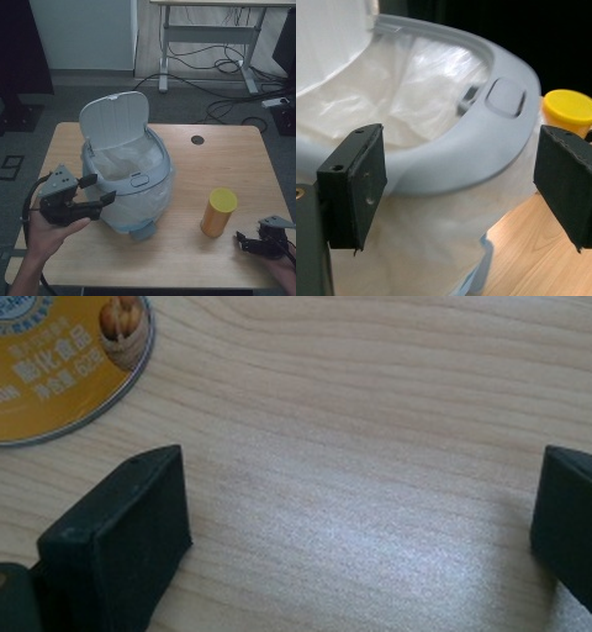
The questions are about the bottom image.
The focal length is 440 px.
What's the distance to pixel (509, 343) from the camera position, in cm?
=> Its depth is about 12.5 centimeters.
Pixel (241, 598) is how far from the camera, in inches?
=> Roughly 3.9 inches.
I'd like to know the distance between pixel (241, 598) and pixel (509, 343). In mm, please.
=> Best guess: 102 millimeters.
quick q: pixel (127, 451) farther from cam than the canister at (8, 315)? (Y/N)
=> Y
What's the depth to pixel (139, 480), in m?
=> Around 0.073 meters.
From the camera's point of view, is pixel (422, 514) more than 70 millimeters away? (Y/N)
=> Y
